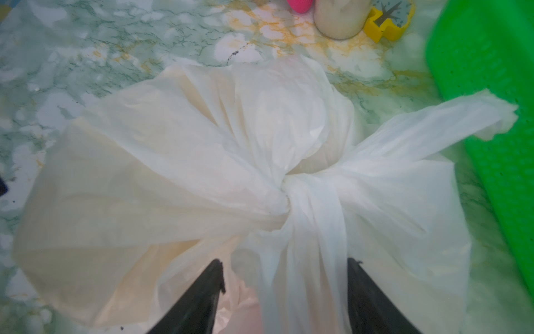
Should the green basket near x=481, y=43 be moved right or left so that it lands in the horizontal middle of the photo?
Left
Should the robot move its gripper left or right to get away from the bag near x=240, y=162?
Right
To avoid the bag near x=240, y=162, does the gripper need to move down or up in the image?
Down
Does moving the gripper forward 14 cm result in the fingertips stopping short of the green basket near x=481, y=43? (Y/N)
N
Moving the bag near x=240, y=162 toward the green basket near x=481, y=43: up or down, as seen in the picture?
Up
